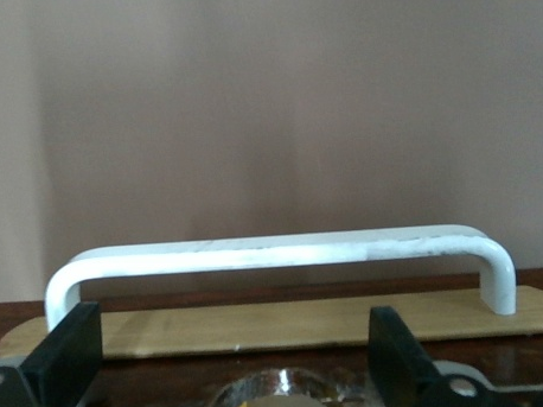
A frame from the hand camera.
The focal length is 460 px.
- Please give the horizontal and the vertical move that line up the jaws with the handle at <273, 255>. I need it in centimetres. Roughly is fine. Count right and up as positive.
= [1, 2]
- Camera-to-handle at <273, 255> range, in centimetres? Roughly is fine.
= 18
